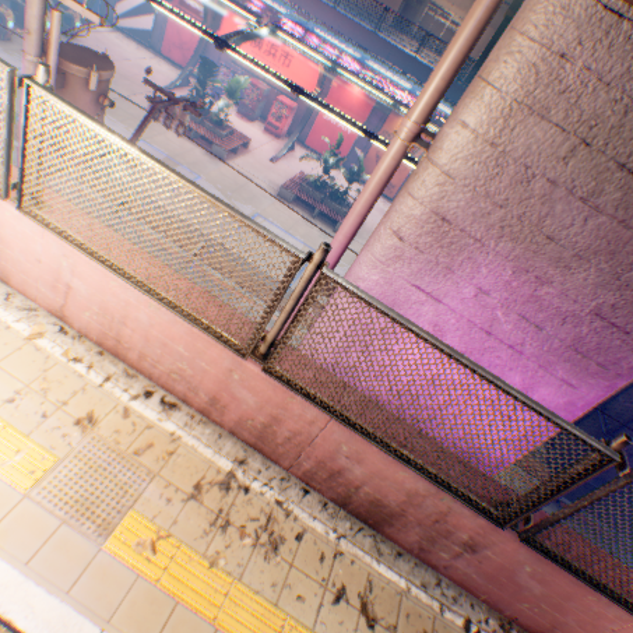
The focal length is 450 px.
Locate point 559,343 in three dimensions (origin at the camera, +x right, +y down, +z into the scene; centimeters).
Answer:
(247, 24, 463)

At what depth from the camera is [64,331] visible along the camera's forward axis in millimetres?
4412

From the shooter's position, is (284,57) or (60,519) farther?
(284,57)

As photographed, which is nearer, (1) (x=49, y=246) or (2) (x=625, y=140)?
(2) (x=625, y=140)

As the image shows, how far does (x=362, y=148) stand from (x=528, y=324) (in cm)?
2280

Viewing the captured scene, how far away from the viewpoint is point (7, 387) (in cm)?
386

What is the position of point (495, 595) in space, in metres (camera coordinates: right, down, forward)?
(1.66, 2.57, 4.43)

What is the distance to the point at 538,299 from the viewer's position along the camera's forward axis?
445 centimetres

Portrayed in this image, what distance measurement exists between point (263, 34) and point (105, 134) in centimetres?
1280

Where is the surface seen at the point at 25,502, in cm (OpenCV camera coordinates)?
(-216, 136, 341)

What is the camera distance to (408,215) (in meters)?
4.46

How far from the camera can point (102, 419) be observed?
4.06 metres

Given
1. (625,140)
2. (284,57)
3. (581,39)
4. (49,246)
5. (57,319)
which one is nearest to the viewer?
(581,39)

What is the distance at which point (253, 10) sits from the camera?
2299cm

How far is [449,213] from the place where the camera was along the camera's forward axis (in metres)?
4.27

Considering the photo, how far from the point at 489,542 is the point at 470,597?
0.85 m

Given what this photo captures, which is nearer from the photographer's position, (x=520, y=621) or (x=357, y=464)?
(x=357, y=464)

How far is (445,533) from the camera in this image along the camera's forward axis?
165 inches

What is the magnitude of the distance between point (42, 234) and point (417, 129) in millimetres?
3638

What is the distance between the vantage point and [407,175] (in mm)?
25041

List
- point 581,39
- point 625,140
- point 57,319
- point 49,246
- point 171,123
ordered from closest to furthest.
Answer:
point 581,39, point 625,140, point 49,246, point 57,319, point 171,123

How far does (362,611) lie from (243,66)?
2730 cm

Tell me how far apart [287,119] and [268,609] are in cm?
2496
